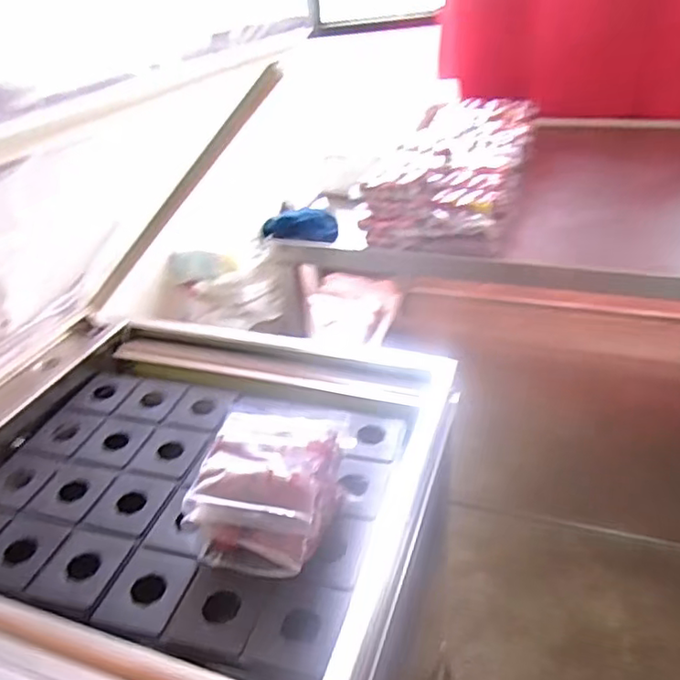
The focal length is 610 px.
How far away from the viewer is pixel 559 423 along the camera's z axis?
8.284 ft

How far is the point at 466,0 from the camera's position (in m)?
1.876

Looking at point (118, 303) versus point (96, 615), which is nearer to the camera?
point (96, 615)

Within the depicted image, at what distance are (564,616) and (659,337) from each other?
1.351m

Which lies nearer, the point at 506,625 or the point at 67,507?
the point at 67,507

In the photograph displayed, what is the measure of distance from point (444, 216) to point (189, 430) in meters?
0.609

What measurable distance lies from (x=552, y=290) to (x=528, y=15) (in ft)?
3.549

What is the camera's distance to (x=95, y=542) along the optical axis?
0.674 m

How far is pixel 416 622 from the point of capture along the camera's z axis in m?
1.279

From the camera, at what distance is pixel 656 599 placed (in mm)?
1416

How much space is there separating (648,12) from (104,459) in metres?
1.986

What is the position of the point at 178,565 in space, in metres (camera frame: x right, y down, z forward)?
(-0.168, 0.235, 0.636)

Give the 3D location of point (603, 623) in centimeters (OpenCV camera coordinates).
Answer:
(59.6, 64.1, 137.8)

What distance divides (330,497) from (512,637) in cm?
95.6

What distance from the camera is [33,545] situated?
2.219ft

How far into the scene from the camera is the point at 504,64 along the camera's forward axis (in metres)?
1.987

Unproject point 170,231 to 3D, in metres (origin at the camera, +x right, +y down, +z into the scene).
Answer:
(-0.445, -0.284, 1.600)

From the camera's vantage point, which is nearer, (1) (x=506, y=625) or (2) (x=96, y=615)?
(2) (x=96, y=615)

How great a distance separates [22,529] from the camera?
0.694 m

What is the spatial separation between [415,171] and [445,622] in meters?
0.993

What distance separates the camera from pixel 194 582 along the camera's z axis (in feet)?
2.033

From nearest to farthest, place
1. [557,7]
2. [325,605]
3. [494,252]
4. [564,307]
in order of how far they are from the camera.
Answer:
[325,605] → [494,252] → [557,7] → [564,307]

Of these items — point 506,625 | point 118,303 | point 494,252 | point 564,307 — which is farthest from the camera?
point 564,307
